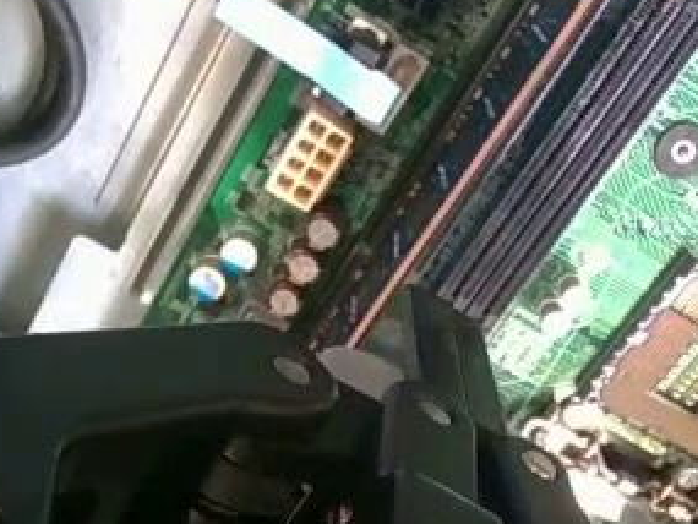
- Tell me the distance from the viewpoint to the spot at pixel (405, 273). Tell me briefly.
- 0.177 metres.
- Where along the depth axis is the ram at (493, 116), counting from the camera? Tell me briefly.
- Around 0.169 metres.
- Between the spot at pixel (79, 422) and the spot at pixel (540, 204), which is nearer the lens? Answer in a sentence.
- The closer one is the spot at pixel (79, 422).
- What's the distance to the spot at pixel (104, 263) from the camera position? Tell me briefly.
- 0.223 metres or so.
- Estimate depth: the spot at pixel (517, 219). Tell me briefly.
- Maybe 0.205 metres.
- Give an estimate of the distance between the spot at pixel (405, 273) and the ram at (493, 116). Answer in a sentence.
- That's roughly 0.032 metres.
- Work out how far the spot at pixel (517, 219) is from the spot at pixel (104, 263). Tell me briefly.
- ~0.093 metres
